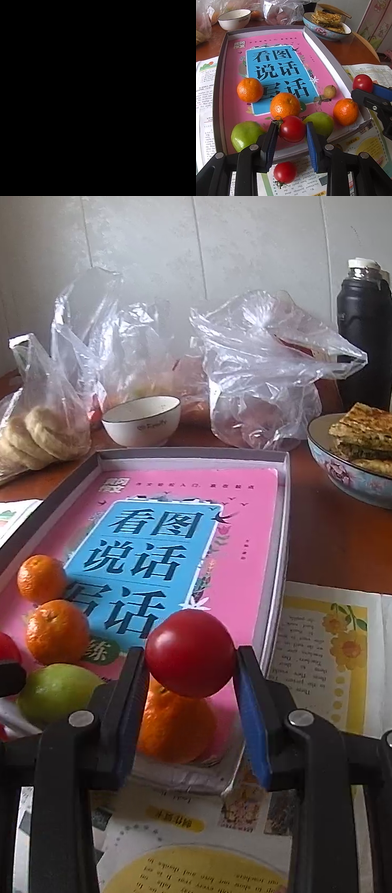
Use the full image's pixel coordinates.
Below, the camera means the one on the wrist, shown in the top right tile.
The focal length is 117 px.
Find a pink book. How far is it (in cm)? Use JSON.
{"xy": [276, 64], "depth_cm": 23.0}
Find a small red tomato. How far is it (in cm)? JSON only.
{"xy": [292, 129], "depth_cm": 10.6}
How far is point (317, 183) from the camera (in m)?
0.128
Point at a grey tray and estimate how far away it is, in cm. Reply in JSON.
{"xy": [219, 71], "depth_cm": 17.8}
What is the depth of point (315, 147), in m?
0.077
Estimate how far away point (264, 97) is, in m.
0.185
